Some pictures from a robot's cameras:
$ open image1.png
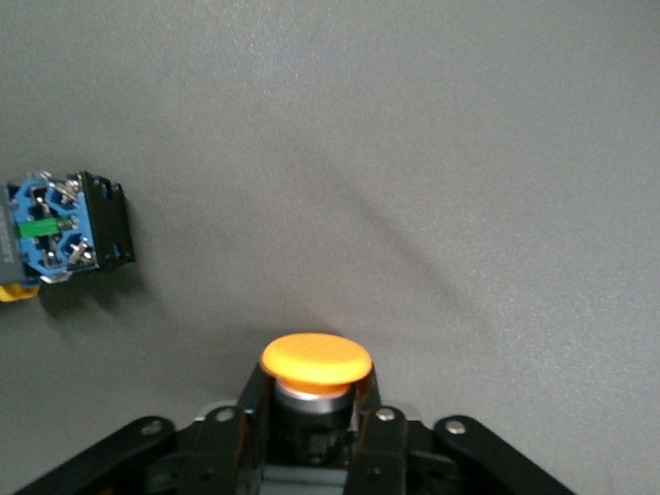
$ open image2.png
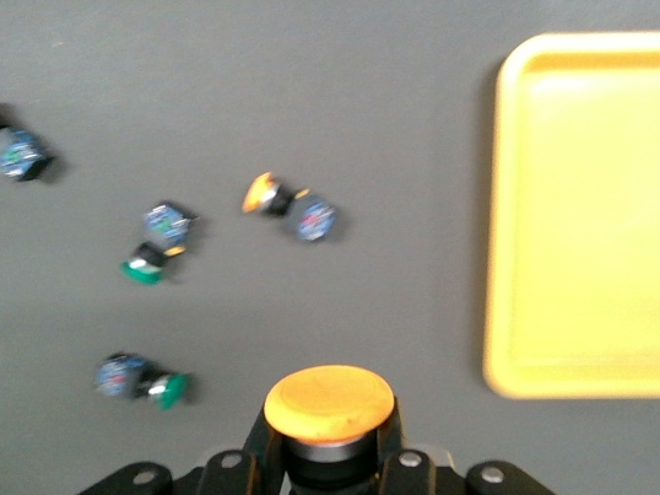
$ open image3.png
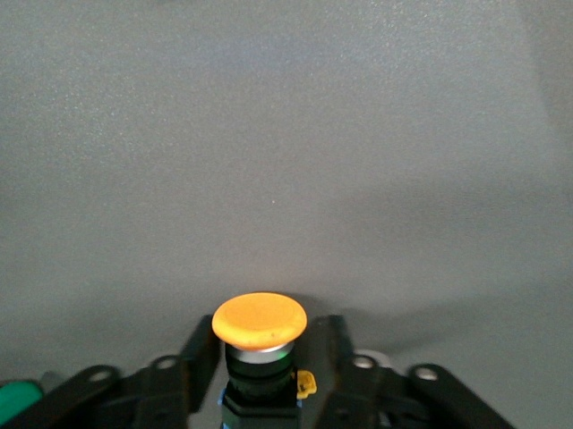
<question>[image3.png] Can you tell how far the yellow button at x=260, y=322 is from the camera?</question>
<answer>5.4 inches.</answer>
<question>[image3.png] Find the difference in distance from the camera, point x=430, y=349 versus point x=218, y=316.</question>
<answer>1.2 inches.</answer>
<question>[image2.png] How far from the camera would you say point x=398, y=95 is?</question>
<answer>17.4 inches.</answer>
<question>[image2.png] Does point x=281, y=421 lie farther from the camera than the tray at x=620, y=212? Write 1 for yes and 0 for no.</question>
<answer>0</answer>
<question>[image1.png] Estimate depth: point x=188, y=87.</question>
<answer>6.3 inches.</answer>
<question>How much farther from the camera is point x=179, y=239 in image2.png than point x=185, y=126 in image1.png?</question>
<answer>12.1 inches.</answer>
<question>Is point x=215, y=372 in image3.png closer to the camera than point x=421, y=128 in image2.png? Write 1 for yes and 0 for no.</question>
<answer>1</answer>
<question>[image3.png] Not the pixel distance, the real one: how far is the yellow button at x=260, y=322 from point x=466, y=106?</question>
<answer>5.0 inches.</answer>
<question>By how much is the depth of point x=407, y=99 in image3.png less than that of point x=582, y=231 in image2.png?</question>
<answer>11.7 inches.</answer>
